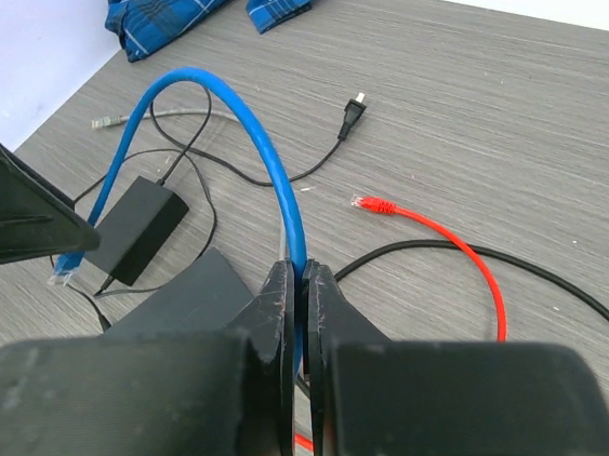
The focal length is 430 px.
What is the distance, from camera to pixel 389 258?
0.387 metres

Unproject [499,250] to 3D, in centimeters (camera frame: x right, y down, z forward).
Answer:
(17.1, 1.9, 36.6)

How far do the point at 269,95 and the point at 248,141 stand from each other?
7.3cm

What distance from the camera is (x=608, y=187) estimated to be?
1.211 feet

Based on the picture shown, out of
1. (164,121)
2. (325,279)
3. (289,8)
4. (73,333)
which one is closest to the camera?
(325,279)

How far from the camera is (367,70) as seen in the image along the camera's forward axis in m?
0.509

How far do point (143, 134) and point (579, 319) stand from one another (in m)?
0.518

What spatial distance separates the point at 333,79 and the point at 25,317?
438 millimetres

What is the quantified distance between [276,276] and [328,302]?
0.027 meters

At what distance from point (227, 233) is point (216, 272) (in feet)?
0.197

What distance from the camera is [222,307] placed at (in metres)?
0.377

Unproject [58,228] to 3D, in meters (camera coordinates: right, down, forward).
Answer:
(-0.151, 0.000, 0.262)

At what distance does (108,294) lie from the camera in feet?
1.449

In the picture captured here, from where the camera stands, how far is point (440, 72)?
0.480 metres

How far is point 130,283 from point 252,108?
0.251 meters

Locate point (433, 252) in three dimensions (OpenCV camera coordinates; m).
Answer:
(0.116, 0.022, 0.380)

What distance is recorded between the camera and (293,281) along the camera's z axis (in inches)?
5.18

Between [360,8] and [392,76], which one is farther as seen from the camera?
[360,8]

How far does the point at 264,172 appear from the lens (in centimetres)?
47.2

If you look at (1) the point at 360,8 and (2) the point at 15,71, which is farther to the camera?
(2) the point at 15,71

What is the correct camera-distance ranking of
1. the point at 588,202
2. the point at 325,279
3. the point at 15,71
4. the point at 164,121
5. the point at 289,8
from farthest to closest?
the point at 15,71 > the point at 289,8 > the point at 164,121 > the point at 588,202 > the point at 325,279

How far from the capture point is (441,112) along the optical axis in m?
0.453

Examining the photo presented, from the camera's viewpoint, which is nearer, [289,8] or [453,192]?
[453,192]
